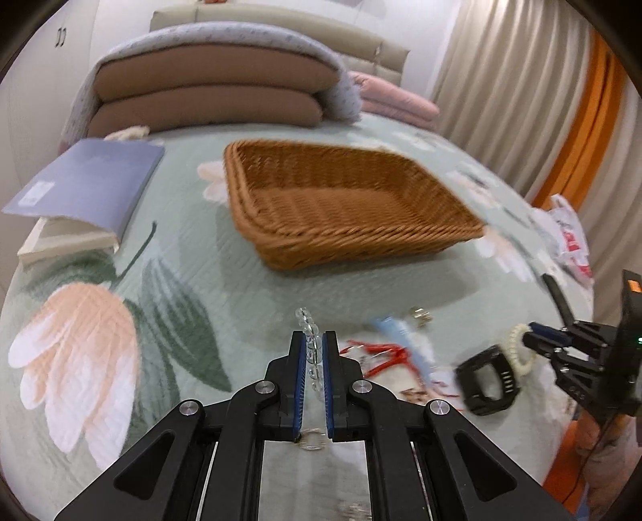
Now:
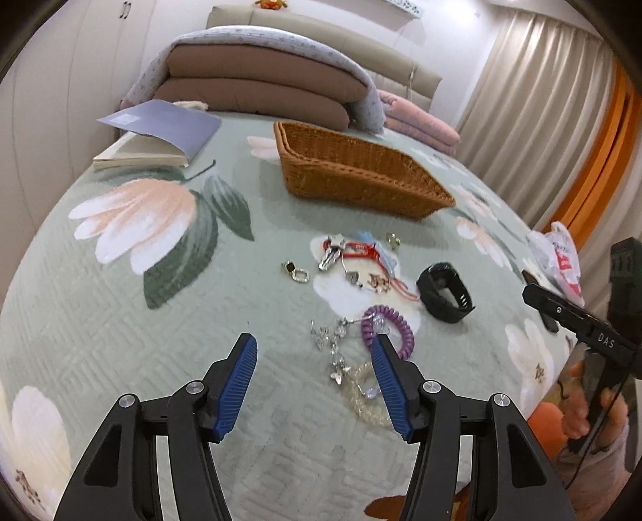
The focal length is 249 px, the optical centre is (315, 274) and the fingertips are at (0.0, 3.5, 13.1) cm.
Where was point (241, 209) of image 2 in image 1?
[200, 328]
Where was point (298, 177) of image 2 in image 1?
[273, 252]
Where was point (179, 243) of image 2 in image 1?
[134, 416]
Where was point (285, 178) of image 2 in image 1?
[256, 249]
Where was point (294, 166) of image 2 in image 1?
[267, 248]
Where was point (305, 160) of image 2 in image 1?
[283, 237]
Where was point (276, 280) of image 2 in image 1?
[281, 458]
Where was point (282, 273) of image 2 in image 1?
[287, 444]
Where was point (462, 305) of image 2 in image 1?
[506, 387]
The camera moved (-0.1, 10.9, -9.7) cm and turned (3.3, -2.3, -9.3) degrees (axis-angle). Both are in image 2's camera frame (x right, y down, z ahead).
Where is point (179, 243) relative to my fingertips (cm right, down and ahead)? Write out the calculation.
In image 1: (134, 416)
Lens distortion: too large to triangulate
Estimated depth ~ 20.6 cm
Right of the camera ~ -12.8 cm
Down from the camera ~ -2.9 cm
From the fingertips = (right, down, depth) - fingertips = (-12.8, -2.9, 20.6) - (0.0, 3.5, 13.1) = (-12.8, -6.4, 7.5) cm
If I closed now, would that point be between the fingertips? no
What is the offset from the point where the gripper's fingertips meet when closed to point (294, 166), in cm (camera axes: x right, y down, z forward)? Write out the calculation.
In image 1: (267, 248)
Lens distortion: too large to triangulate
Estimated depth ~ 26.4 cm
Right of the camera ~ -2.4 cm
Down from the camera ~ -12.3 cm
From the fingertips = (right, down, depth) - fingertips = (-2.4, -12.3, 26.4) - (0.0, 3.5, 13.1) = (-2.4, -15.8, 13.3) cm
If I closed now, would that point be between the fingertips? no
